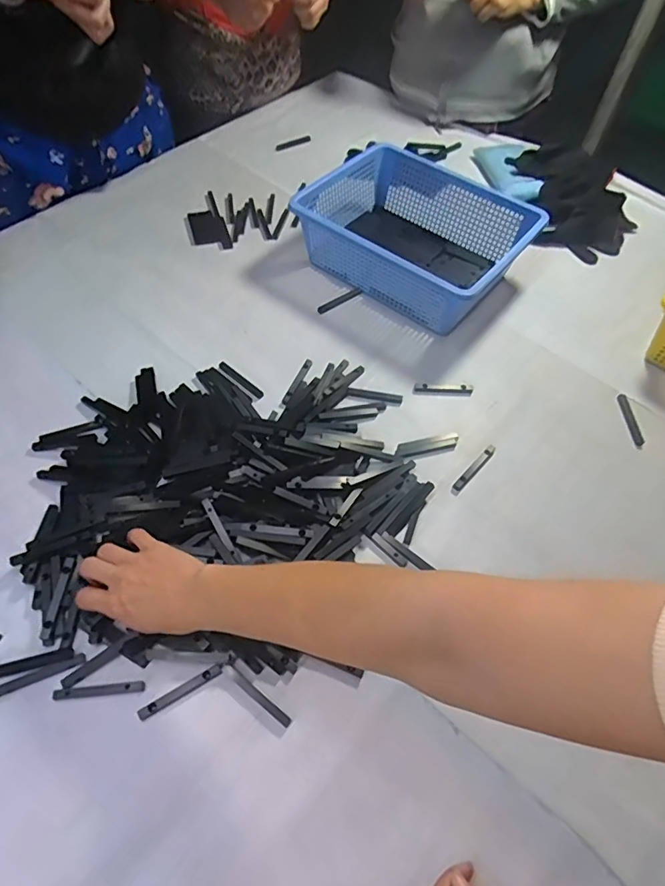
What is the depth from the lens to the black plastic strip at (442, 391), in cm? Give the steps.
Edge pixels: (412, 389), (473, 390)
Actual size parallel to the image plane ≈ 7.9 cm
Size in the image = √((473 − 412)² + (390 − 389)²) = 61 px
Focal length ≈ 510 px
Distance from the camera = focal length × actual size / size in the image = 510 × 7.9 / 61 = 66.0 cm
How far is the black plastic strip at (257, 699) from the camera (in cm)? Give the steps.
Edge pixels: (228, 666), (289, 726)
Actual size parallel to the image plane ≈ 7.6 cm
Size in the image = √((289 − 228)² + (726 − 666)²) = 86 px
Distance from the camera = focal length × actual size / size in the image = 510 × 7.6 / 86 = 45.1 cm
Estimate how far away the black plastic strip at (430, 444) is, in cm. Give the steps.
Edge pixels: (394, 453), (458, 440)
Actual size parallel to the image plane ≈ 7.9 cm
Size in the image = √((458 − 394)² + (453 − 440)²) = 65 px
Distance from the camera = focal length × actual size / size in the image = 510 × 7.9 / 65 = 62.0 cm
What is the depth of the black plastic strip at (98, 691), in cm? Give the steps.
Edge pixels: (52, 695), (145, 686)
Actual size parallel to the image plane ≈ 8.3 cm
Size in the image = √((145 − 52)² + (695 − 686)²) = 93 px
Distance from the camera = focal length × actual size / size in the image = 510 × 8.3 / 93 = 45.5 cm
